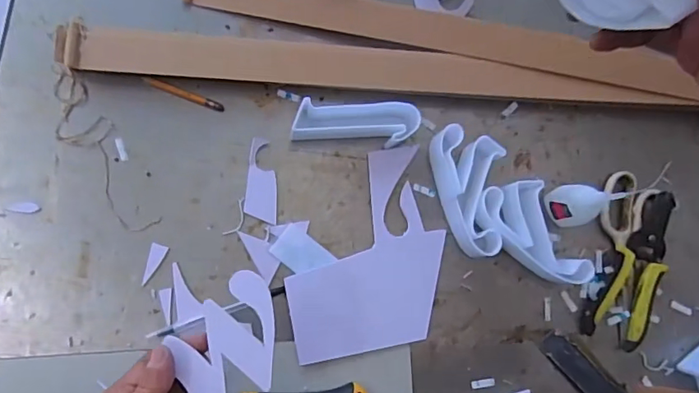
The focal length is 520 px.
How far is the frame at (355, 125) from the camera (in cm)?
54.3
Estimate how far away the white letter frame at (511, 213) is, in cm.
55.0
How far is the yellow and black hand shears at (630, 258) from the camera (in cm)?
56.9
